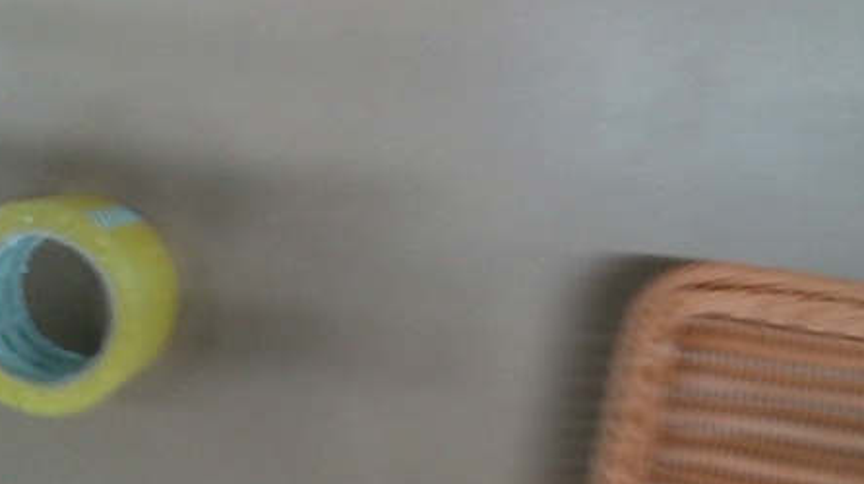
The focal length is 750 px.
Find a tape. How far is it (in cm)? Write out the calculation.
Pixel: (0, 349)
Edge pixels: (57, 198), (57, 415)
Apparent size = 415 − 198 = 217 px
True size ≈ 10.7 cm
Depth = focal length × true size / apparent size = 750 × 10.7 / 217 = 37.0 cm
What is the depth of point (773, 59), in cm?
38.1
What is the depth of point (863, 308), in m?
0.35
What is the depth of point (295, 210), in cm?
40.4
